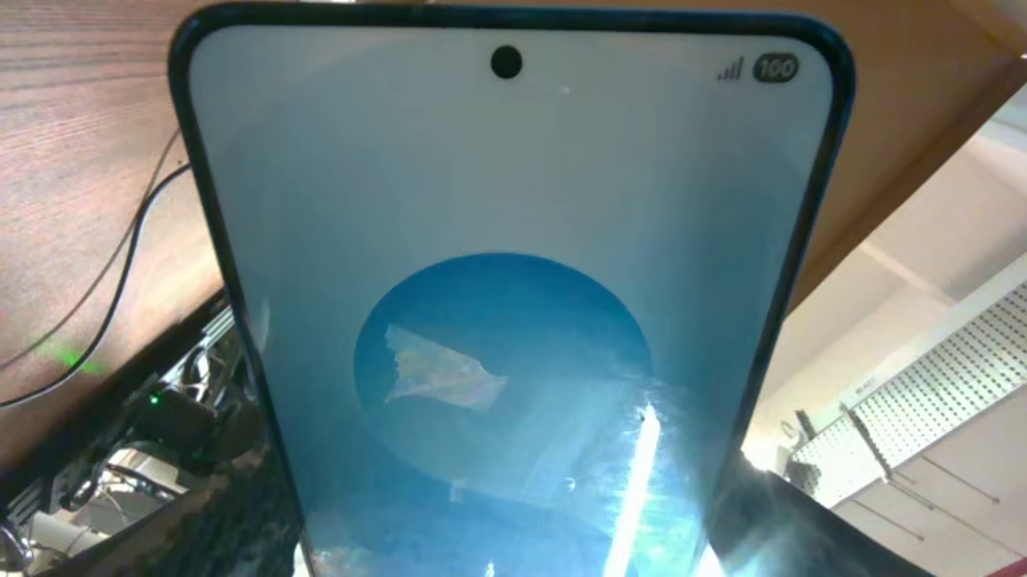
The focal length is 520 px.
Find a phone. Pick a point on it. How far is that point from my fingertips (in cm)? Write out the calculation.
Where the fingertips would meet: at (509, 473), depth ≈ 9.5 cm
Phone: at (511, 183), depth ≈ 6.6 cm
Forward = object depth − fingertip depth = 6.6 − 9.5 = -2.9 cm
Right of the fingertips ≈ 0.1 cm
Down from the fingertips ≈ -4.7 cm
Straight-line distance = √(forward² + right² + down²) = √((-2.9)² + 0.1² + (-4.7)²) = 5.5 cm
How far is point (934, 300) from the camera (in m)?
2.34
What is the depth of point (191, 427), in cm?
50.3
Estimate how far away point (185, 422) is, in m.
0.50
